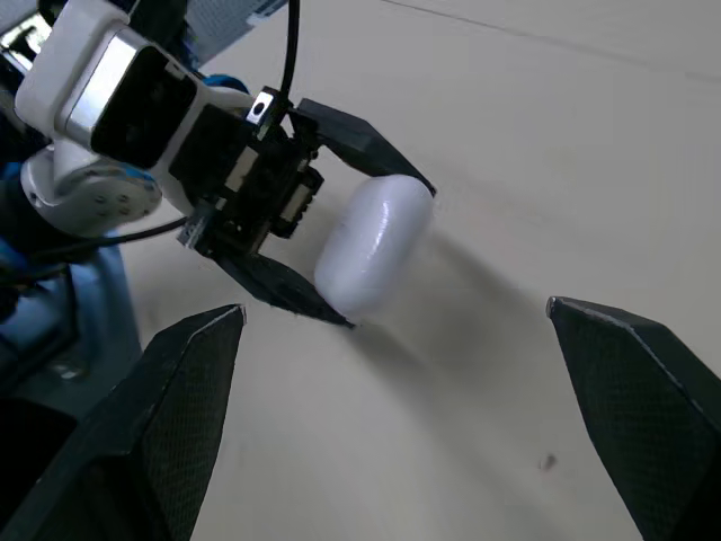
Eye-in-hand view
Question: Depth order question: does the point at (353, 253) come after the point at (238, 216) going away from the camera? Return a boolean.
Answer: False

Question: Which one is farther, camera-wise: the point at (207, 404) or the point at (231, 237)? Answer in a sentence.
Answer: The point at (231, 237) is farther.

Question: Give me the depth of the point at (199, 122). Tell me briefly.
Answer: 0.182 m or so.

